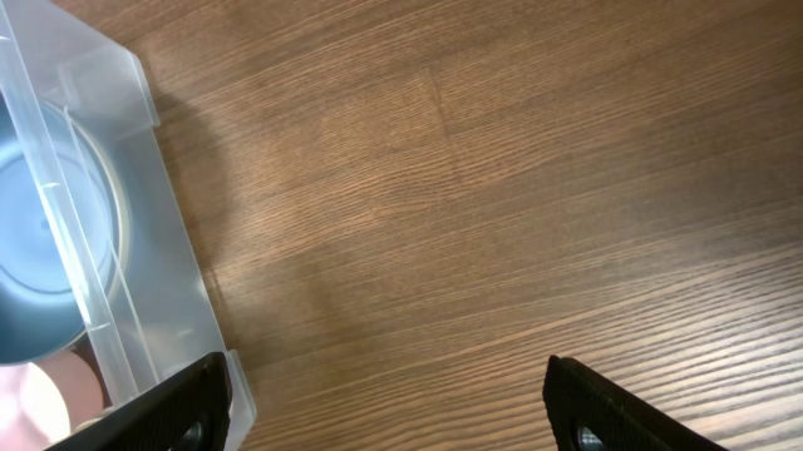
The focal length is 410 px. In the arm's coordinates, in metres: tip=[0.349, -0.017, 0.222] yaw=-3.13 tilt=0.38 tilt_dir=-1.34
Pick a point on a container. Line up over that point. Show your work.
Container: pixel (73, 85)
Going straight down, the gripper lands at: (424, 250)
Error right in the picture ≈ -0.227 m
Error up in the picture ≈ 0.113 m
Picture right, in the arm's axes = (cos(yaw), sin(yaw)) = (cos(-3.13), sin(-3.13)) = (-1.000, -0.012)
Picture up, in the arm's axes = (-sin(yaw), cos(yaw)) = (0.012, -1.000)
Move = error right · picture right + error up · picture up = -0.227 · (-1.000, -0.012) + 0.113 · (0.012, -1.000) = (0.228, -0.110) m
Goal = tip + move = (0.349, -0.017) + (0.228, -0.110) = (0.577, -0.127) m
Length of the move = √(0.228² + (-0.110)²) = 0.253 m
Lined up to begin with (within 0.02 m)? 0.253 ≥ 0.02, so no
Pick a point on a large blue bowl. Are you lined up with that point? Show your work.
Large blue bowl: pixel (40, 315)
Going straight down, the gripper lands at: (424, 250)
Error right in the picture ≈ -0.308 m
Error up in the picture ≈ -0.055 m
Picture right, in the arm's axes = (cos(yaw), sin(yaw)) = (cos(-3.13), sin(-3.13)) = (-1.000, -0.012)
Picture up, in the arm's axes = (-sin(yaw), cos(yaw)) = (0.012, -1.000)
Move = error right · picture right + error up · picture up = -0.308 · (-1.000, -0.012) + (-0.055) · (0.012, -1.000) = (0.307, 0.059) m
Goal = tip + move = (0.349, -0.017) + (0.307, 0.059) = (0.656, 0.042) m
Length of the move = √(0.307² + 0.059²) = 0.313 m
Lined up (within 0.02 m)? 0.313 ≥ 0.02, so no
